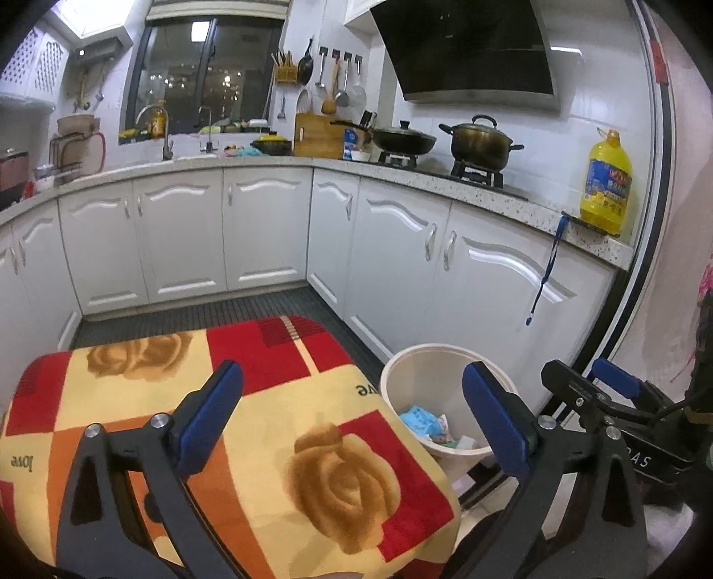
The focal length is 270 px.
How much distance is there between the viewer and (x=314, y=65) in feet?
4.12

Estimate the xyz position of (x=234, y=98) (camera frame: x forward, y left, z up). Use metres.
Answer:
(1.400, 0.806, 1.313)

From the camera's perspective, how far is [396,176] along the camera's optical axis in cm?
77.2

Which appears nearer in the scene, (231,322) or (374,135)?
(374,135)

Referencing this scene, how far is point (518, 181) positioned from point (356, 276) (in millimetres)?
816

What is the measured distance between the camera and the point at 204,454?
0.07m

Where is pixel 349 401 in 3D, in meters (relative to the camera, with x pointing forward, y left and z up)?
(0.308, 0.005, -0.130)

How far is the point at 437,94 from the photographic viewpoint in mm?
1074

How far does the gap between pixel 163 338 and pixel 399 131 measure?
1.13m

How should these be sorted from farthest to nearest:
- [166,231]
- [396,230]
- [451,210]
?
[166,231] > [396,230] > [451,210]

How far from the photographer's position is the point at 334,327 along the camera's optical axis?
1.29 metres

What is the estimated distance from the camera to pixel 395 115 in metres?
1.47

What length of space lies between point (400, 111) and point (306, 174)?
756mm

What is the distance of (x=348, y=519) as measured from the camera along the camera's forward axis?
0.583ft

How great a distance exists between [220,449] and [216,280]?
126.9cm

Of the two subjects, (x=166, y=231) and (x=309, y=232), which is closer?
(x=166, y=231)

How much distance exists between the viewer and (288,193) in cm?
130.7

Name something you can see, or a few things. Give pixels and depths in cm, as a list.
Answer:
- blanket-covered table (250, 428): 25.2 cm
